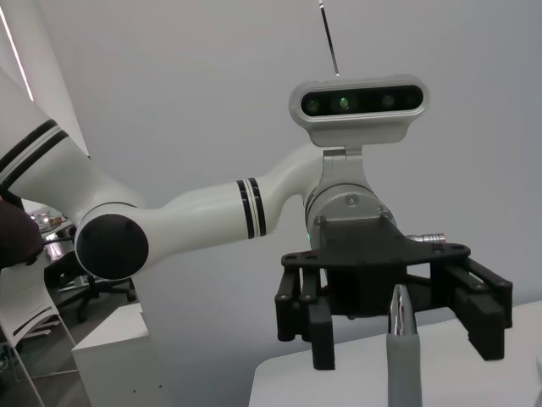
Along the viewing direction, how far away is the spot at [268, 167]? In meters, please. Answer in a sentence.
The spot at [268, 167] appears at a camera distance of 0.806 m.
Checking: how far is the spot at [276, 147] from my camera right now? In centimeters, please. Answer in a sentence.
Measured from the camera, the spot at [276, 147] is 80.3 cm away.
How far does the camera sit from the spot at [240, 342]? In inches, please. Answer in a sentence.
The camera is separated from the spot at [240, 342] by 33.8 in.
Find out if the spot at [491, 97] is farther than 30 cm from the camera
Yes
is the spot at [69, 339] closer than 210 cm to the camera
No
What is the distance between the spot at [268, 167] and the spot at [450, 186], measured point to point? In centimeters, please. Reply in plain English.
Straight-line distance, the spot at [268, 167] to the spot at [450, 186]: 28.2 cm.
